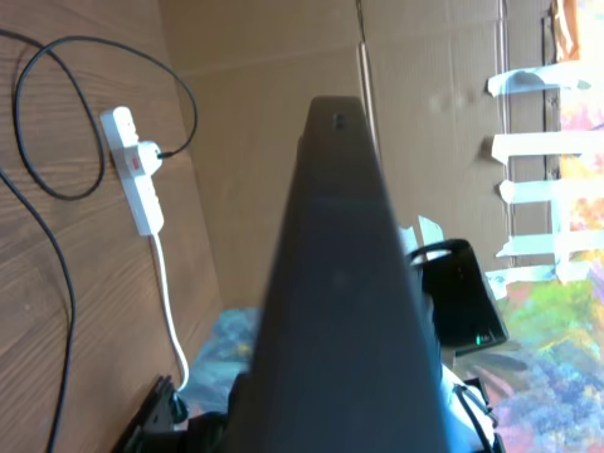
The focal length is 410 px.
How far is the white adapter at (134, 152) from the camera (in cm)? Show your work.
Actual size ~ 20.5 cm
Edges: (119, 108), (161, 226)
Apparent size = sqrt((161 - 119)**2 + (226 - 108)**2) = 125 px
Distance from the camera = focal length * actual size / apparent size = 410 * 20.5 / 125 = 67.2 cm
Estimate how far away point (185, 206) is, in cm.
92.1
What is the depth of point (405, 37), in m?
0.919
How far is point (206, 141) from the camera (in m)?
1.002
